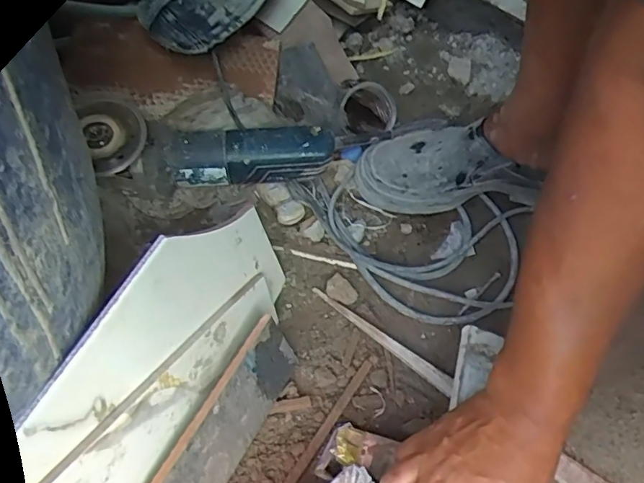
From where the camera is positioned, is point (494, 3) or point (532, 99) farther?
point (494, 3)

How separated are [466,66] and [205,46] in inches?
14.10

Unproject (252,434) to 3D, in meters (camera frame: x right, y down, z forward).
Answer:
(-0.063, 0.174, 0.476)

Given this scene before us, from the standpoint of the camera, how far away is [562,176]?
322 mm

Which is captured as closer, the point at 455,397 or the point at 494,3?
the point at 455,397

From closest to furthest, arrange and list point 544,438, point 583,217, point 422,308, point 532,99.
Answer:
point 583,217 < point 544,438 < point 532,99 < point 422,308

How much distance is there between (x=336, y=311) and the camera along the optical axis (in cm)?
57.4

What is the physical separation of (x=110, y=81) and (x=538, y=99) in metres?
0.527

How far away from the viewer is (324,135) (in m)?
0.570

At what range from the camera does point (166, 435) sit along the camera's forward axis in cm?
41.4

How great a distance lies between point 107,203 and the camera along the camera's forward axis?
60.0 centimetres

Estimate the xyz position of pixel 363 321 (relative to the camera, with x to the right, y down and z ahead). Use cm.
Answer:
(4.4, 8.4, 55.4)

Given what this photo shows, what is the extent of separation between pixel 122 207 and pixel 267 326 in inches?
10.05

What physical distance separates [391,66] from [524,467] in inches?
22.89

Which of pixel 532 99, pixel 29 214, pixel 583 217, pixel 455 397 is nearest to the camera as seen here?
pixel 29 214

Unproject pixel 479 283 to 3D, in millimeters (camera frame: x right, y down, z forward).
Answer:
(176, 47, 589)

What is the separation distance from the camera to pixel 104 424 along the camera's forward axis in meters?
0.360

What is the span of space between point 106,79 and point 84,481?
0.523m

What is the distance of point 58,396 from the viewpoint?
331 mm

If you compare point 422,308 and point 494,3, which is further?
point 494,3

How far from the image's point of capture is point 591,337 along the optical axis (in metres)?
0.338

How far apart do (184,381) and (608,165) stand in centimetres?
33.9

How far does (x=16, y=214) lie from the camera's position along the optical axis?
0.862 ft
